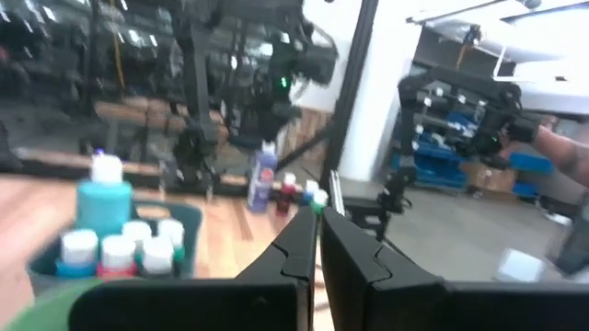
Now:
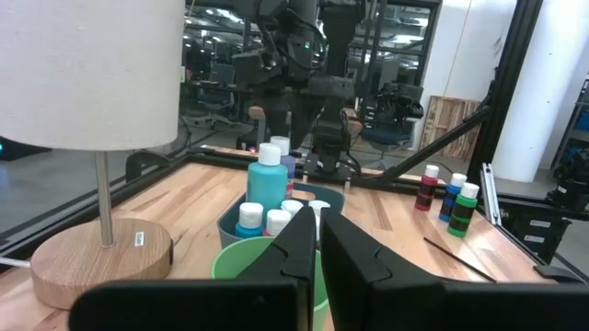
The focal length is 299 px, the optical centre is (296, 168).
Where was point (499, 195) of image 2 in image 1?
[343, 198]
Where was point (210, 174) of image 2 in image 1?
[30, 190]
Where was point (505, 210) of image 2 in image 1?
[349, 211]
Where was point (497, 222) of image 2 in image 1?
hidden
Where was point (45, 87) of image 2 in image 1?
out of view
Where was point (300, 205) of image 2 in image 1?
[147, 228]
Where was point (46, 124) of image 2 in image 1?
out of view
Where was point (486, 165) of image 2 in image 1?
[333, 172]
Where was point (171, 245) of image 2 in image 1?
out of view
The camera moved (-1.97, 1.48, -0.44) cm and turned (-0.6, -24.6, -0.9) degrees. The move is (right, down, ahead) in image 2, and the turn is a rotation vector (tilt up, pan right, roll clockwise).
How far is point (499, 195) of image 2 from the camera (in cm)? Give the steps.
Same point in image 1: (343, 198)
Lens distortion: small
Corrected for the turn = (343, 198) rotated by (0.6, 24.6, 0.9) degrees = (493, 202)
Parallax in y = 202 - 195 = 7 px, too small to triangulate
Depth by eye ≈ 75.2 cm
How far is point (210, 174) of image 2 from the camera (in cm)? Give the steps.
Same point in image 1: (30, 190)
Lens distortion: small
Corrected for the turn = (30, 190) rotated by (0.6, 24.6, 0.9) degrees = (204, 180)
Parallax in x = 204 - 210 = -6 px, too small to triangulate
Depth by eye ≈ 73.3 cm
